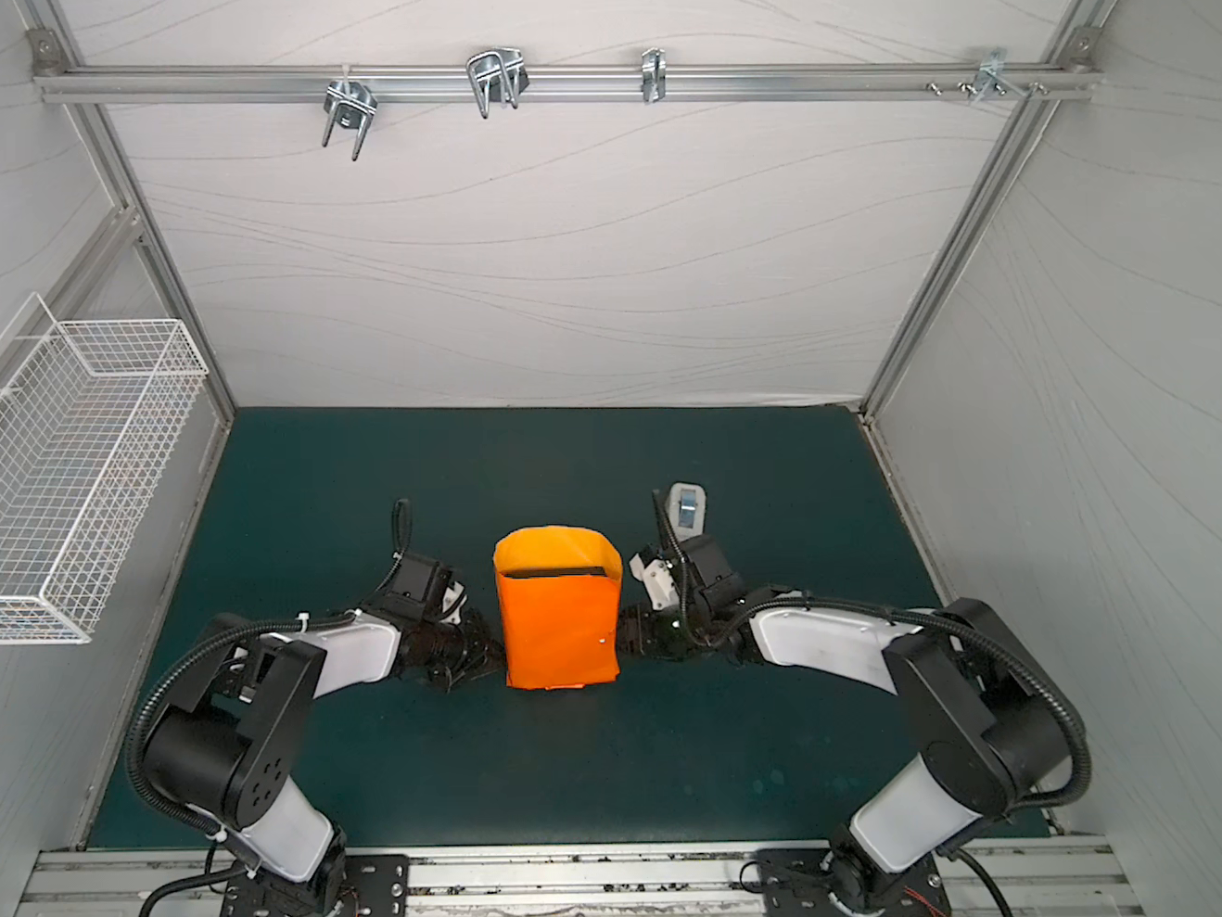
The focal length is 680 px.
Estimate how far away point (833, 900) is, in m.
0.743
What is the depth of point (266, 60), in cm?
83.2
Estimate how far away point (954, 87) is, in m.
0.819
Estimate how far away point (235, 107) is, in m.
0.871
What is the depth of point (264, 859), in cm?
58.8
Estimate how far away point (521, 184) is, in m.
0.948
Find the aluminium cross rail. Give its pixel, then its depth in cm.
(1031, 80), 82.9 cm
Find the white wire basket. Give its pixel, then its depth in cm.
(22, 509), 70.3 cm
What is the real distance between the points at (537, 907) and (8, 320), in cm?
84.5
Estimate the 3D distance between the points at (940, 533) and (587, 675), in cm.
65.6
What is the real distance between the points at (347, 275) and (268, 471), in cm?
36.8
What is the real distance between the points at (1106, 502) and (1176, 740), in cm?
39.1
